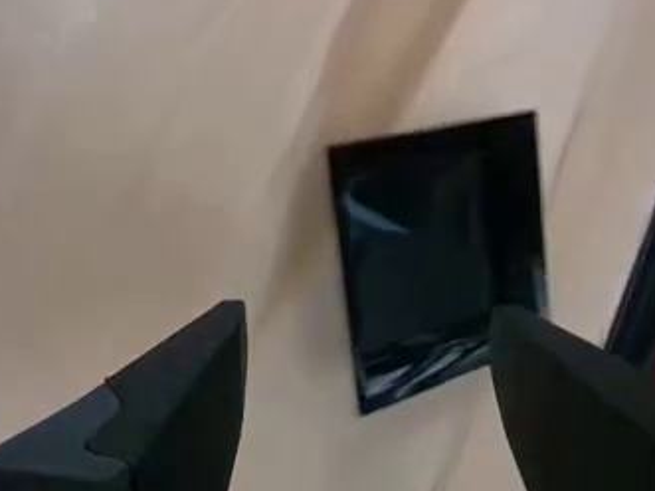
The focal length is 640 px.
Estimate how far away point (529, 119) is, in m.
0.20
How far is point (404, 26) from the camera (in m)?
0.17
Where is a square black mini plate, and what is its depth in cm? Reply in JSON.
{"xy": [434, 189], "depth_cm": 18.2}
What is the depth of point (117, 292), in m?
0.14
